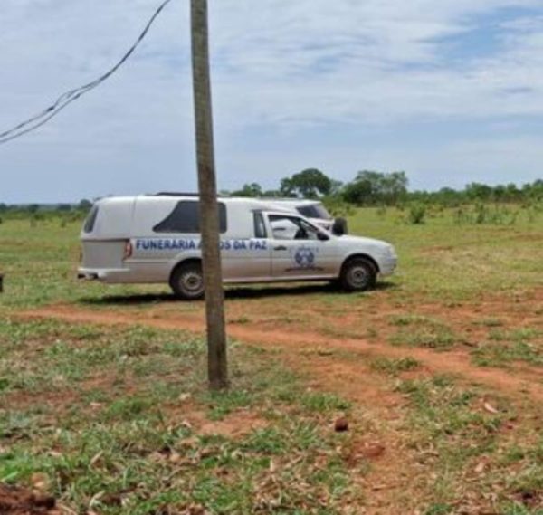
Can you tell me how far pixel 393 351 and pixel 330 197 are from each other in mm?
55317

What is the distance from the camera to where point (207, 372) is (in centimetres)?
793

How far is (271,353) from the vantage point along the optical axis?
9.23m

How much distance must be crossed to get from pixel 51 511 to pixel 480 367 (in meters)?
4.61

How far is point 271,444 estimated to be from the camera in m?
5.82

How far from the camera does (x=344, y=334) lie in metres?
10.5

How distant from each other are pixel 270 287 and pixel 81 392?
9.18 m

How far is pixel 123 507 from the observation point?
4.88m

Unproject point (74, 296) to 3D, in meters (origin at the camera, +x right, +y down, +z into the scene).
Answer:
(-3.36, 0.66, 15.66)

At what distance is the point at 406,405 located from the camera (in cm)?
689

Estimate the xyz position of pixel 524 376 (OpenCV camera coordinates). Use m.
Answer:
(2.15, 1.02, 7.81)

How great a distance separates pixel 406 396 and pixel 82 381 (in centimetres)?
286

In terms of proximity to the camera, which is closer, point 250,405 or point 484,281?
point 250,405

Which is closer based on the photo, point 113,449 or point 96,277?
point 113,449

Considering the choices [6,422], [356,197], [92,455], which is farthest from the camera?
[356,197]

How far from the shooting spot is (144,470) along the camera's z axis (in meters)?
5.41

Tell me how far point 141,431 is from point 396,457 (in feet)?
5.58

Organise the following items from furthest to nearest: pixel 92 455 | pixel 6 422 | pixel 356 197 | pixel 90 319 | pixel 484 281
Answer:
1. pixel 356 197
2. pixel 484 281
3. pixel 90 319
4. pixel 6 422
5. pixel 92 455

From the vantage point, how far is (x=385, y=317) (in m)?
11.8

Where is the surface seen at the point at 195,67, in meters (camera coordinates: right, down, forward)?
(-0.60, -1.50, 7.25)

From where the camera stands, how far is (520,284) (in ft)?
50.5

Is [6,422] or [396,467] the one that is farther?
[6,422]

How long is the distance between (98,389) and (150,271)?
6.93 metres
